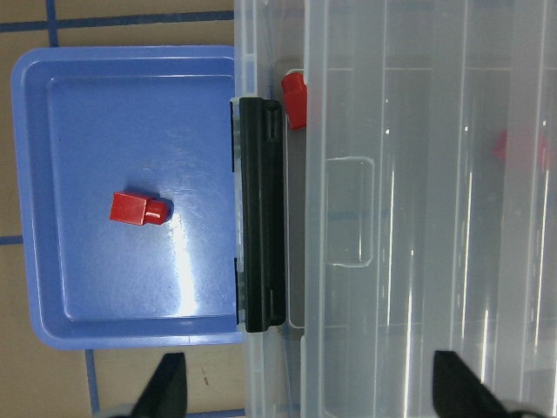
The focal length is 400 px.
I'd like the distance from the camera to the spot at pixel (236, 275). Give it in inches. 12.8 inches.
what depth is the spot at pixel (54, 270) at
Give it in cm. The camera is 46.4 centimetres from the spot at pixel (54, 270).
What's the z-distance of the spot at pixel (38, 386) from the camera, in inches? The spot at pixel (38, 386) sits about 19.1 inches away.
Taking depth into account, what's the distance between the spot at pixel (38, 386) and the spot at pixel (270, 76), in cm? 46.3 centimetres or so.
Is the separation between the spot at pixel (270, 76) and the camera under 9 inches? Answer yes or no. no
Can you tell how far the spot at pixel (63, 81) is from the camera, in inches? Looks like 17.8 inches.
